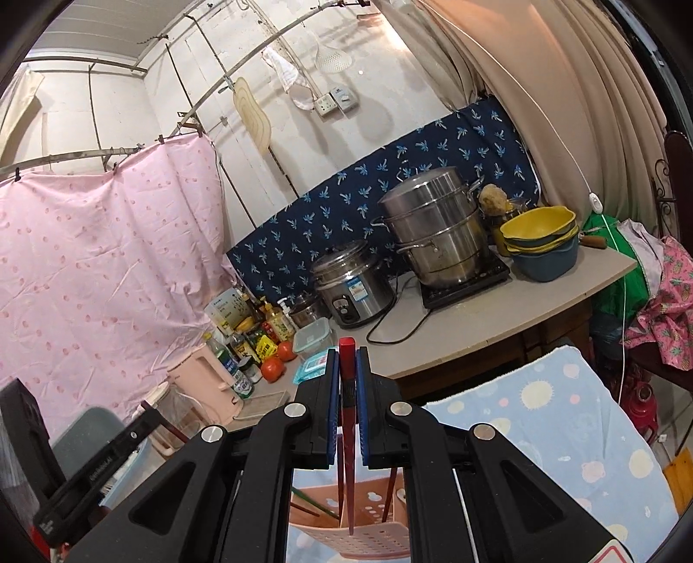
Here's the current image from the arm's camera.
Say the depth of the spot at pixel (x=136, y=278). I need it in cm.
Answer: Around 76.6 centimeters.
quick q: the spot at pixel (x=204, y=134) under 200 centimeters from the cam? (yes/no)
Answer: Yes
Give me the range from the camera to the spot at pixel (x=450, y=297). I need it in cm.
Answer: I'd estimate 74.4 centimeters.
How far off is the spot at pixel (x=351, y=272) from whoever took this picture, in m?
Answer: About 0.896 meters.
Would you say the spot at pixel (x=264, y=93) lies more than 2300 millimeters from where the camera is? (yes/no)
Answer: No
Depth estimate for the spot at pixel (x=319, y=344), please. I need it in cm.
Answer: Estimated at 86.1 centimeters.
